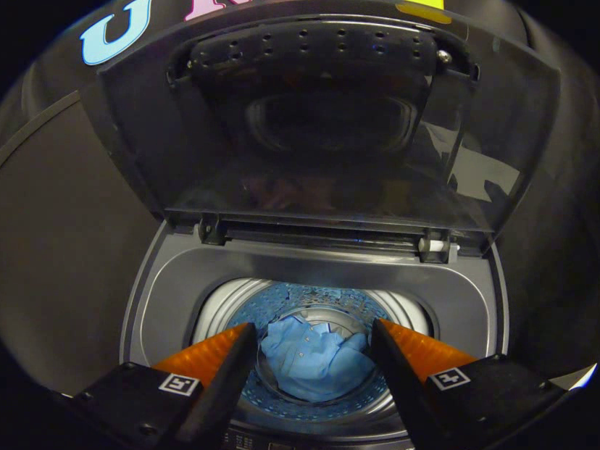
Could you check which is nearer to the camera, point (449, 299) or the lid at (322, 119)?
lid at (322, 119)

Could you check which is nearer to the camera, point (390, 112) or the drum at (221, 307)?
point (390, 112)

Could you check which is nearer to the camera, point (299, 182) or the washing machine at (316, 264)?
point (299, 182)

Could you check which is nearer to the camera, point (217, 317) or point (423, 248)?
point (423, 248)

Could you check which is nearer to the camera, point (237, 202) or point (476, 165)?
point (476, 165)

